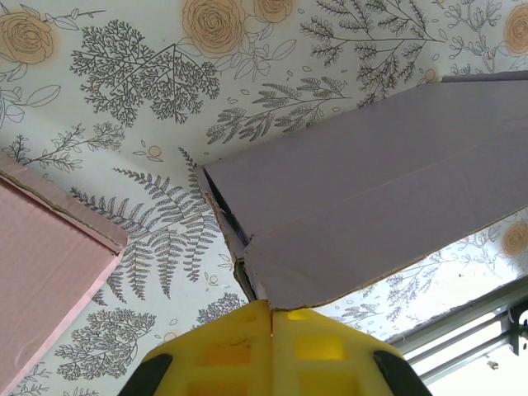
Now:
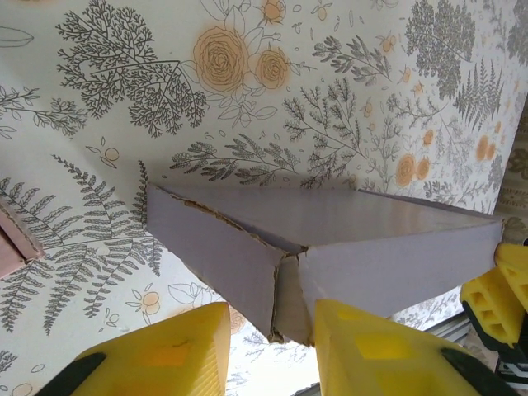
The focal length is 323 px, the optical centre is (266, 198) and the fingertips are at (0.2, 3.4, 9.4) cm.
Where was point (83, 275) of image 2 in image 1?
[175, 251]
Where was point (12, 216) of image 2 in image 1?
[93, 225]
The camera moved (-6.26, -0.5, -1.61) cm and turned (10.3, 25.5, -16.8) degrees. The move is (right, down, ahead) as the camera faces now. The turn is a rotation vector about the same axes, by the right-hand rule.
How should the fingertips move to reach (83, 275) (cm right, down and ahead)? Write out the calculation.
In image 1: (175, 251)
Lens distortion: small
Without the rotation = (175, 251) rotated by (-10.3, -25.5, 16.8) degrees = (-53, 273)
Shift in x = -53 - 83 = -136 px
Pixels from centre = -53 - 266 = -319 px
Depth = (focal length * move right - pixels from centre * move ahead) / shift = (323 * (-6.26) - (-319) * (-1.61)) / (-136) = (-2021.98 - 513.59) / (-136) = -2535.57 / (-136) = 18.6 cm
Right of the camera ~ -10.7 cm
Down from the camera ~ 4.5 cm
Offset = (right, down, depth) - fingertips = (-10.7, 4.5, 18.6) - (0.2, 3.4, 9.4) = (-10.9, 1.1, 9.2) cm
Between the fingers? no
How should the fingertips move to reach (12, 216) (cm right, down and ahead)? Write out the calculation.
In image 1: (93, 225)
Lens distortion: small
Without the rotation = (93, 225) rotated by (-10.3, -25.5, 16.8) degrees = (-191, 206)
Shift in x = -191 - 12 = -203 px
Pixels from centre = -191 - 266 = -457 px
Depth = (focal length * move right - pixels from centre * move ahead) / shift = (323 * (-6.26) - (-457) * (-1.61)) / (-203) = (-2021.98 - 735.77) / (-203) = -2757.75 / (-203) = 13.6 cm
Right of the camera ~ -10.9 cm
Down from the camera ~ 0.8 cm
Offset = (right, down, depth) - fingertips = (-10.9, 0.8, 13.6) - (0.2, 3.4, 9.4) = (-11.1, -2.6, 4.2) cm
Between the fingers? no
